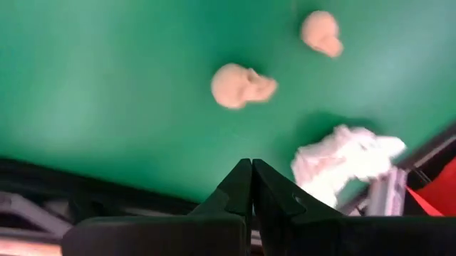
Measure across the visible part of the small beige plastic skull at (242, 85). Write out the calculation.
True size ≈ 2.4 cm
Edge pixels: (231, 108), (251, 69)
Apparent size = √((251 − 231)² + (108 − 69)²) = 44 px
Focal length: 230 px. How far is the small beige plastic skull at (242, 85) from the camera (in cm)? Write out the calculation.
Depth = focal length × true size / apparent size = 230 × 2.4 / 44 = 12.5 cm
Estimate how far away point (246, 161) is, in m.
0.103
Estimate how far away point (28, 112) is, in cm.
11.5
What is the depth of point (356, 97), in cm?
14.1
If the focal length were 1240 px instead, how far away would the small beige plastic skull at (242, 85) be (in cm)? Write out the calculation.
Depth = focal length × true size / apparent size = 1240 × 2.4 / 44 = 67.6 cm
